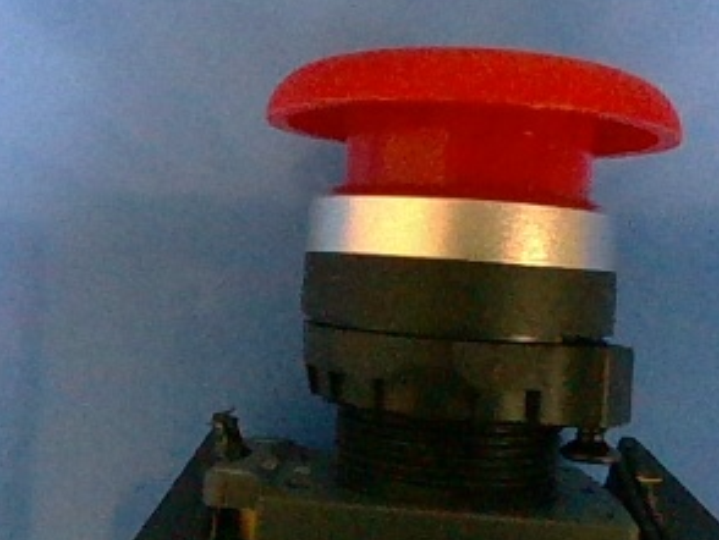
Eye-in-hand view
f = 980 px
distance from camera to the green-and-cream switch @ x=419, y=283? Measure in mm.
This photo doesn't show any green-and-cream switch.
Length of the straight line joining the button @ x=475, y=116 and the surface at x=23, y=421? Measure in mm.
~65 mm
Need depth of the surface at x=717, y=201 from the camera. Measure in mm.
~116 mm
